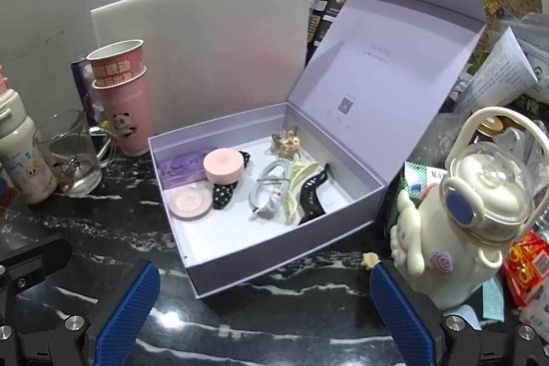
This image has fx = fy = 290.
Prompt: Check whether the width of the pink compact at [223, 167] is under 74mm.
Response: yes

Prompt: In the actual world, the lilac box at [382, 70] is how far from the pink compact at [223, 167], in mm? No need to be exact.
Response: 229mm

